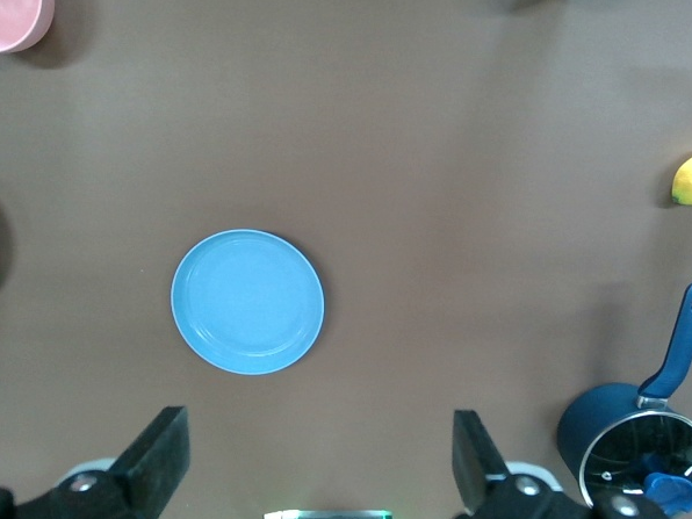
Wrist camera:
[INFO] depth at the spot at pixel x=217, y=143: 56.4 cm
[INFO] measured depth of the spot at pixel x=7, y=58: 54.7 cm
[INFO] camera depth of the spot at pixel x=202, y=334: 60.9 cm
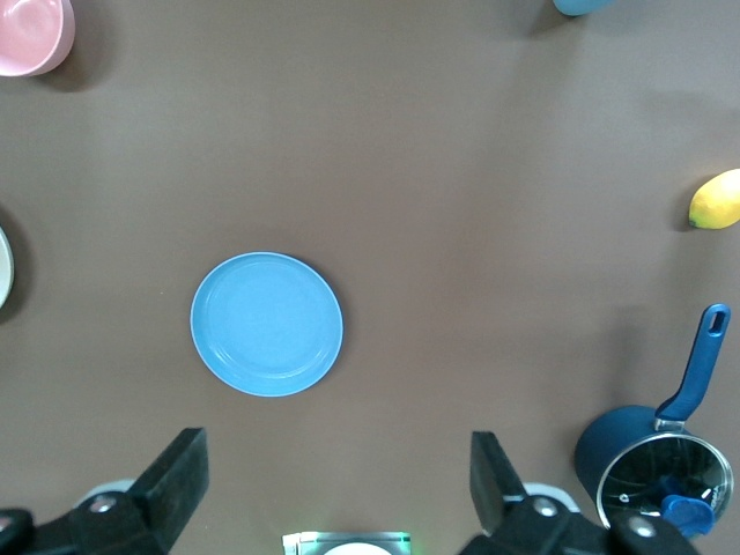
[INFO] depth at the spot at pixel x=312, y=389: 62.7 cm
[INFO] measured depth of the spot at pixel x=152, y=113: 54.8 cm
[INFO] camera depth of the spot at pixel x=294, y=164: 56.1 cm
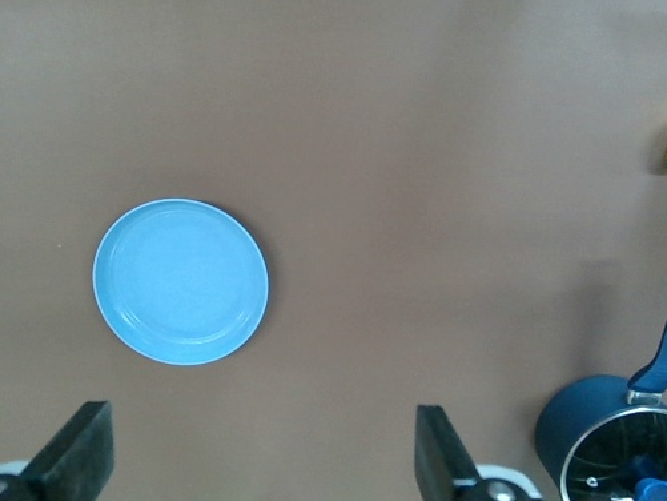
[INFO] depth at the spot at pixel x=438, y=81: 55.8 cm
[INFO] measured depth of the spot at pixel x=505, y=7: 54.2 cm
[INFO] camera depth of the spot at pixel x=361, y=299: 61.7 cm
